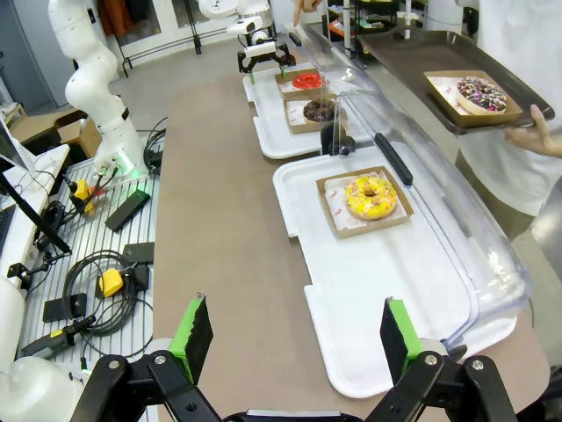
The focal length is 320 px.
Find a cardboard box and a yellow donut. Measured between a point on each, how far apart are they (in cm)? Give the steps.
Cardboard box: pixel (387, 221), depth ≈ 53.1 cm
Yellow donut: pixel (370, 195), depth ≈ 57.0 cm
Offset across the image ≈ 5.2 cm
Depth offset = 57.0 − 53.1 = 3.9 cm
Straight-line distance = √(offset across the image² + depth offset²) = √(5.2² + 3.9²) = 6.5 cm
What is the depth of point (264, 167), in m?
0.691
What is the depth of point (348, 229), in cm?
53.2
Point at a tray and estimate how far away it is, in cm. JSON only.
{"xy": [420, 272], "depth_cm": 48.0}
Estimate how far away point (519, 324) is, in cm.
39.2
